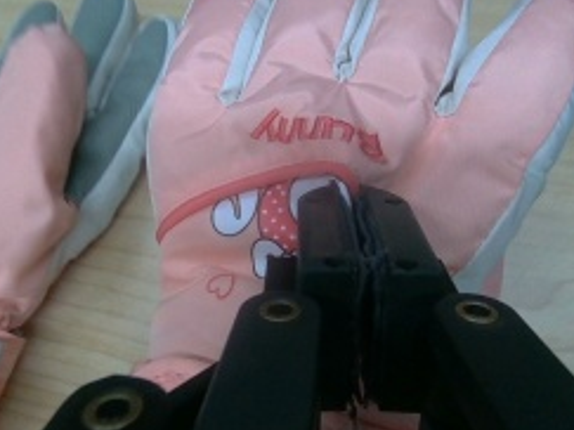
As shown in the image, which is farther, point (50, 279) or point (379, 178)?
point (50, 279)

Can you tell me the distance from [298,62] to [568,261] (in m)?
0.13

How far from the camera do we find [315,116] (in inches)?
4.42

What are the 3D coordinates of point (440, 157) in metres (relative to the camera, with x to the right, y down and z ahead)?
(0.033, -0.013, 0.111)

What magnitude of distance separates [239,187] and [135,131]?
0.316ft

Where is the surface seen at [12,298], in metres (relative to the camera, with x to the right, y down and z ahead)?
(-0.087, 0.027, 0.164)

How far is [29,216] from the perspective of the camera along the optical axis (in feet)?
0.53

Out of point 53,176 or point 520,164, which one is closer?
point 520,164

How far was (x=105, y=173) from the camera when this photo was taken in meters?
0.19

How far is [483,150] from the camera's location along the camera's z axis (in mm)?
107

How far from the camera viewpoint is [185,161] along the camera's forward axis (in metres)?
0.12

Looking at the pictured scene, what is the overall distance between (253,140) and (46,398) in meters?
0.12

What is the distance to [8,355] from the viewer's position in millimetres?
166

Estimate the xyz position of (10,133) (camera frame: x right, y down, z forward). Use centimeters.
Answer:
(-8.9, -2.6, 16.6)

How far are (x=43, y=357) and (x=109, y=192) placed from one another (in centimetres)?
6.3

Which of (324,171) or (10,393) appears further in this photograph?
(10,393)

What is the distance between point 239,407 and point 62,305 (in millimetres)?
158

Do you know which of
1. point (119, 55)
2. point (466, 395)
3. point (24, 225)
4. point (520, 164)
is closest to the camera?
point (466, 395)

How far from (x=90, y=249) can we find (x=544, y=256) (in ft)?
0.56

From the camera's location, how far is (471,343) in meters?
0.07

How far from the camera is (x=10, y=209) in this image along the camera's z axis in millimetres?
162

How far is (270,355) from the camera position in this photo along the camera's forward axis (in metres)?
0.06

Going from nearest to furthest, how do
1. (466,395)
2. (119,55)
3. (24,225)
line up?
(466,395), (24,225), (119,55)
